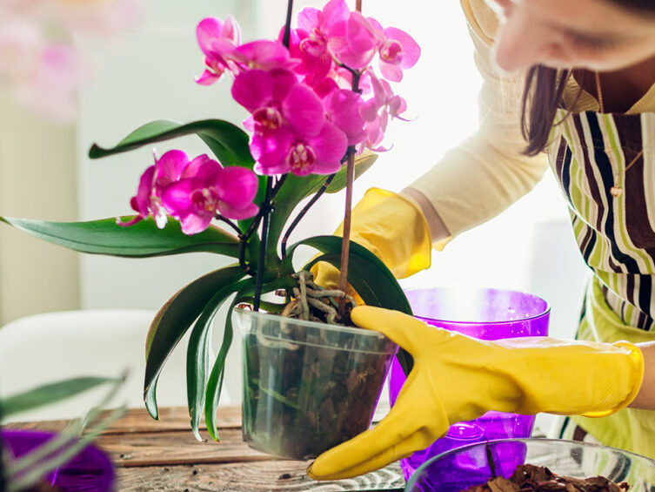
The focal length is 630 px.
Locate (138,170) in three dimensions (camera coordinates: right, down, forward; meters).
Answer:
(-0.49, -0.20, 1.67)

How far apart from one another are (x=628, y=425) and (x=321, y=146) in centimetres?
63

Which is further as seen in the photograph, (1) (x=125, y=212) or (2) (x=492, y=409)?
(1) (x=125, y=212)

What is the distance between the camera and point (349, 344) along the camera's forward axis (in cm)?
48

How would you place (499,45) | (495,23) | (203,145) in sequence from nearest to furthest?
(499,45)
(495,23)
(203,145)

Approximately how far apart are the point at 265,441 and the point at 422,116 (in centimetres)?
117

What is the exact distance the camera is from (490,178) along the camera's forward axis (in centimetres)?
90

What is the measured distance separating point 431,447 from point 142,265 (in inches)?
46.7

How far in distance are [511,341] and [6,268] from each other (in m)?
1.70

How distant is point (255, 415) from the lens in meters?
0.53

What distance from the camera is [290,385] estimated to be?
50cm

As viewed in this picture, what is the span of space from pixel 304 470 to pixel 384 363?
0.85 ft

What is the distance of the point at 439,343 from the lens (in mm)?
580

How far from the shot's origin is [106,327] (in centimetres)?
126

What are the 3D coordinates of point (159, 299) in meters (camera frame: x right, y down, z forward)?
(-0.45, 0.15, 1.73)

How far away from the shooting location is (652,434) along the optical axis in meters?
0.79

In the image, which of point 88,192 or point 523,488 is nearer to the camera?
point 523,488

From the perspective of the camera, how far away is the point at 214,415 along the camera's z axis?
24.0 inches

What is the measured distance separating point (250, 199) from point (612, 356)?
36 cm

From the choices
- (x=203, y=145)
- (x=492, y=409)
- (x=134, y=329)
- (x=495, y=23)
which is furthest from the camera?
(x=203, y=145)

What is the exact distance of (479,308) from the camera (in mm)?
802

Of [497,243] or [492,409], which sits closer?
[492,409]

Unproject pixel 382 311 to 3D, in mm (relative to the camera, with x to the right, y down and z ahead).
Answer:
(46, 55, 533)
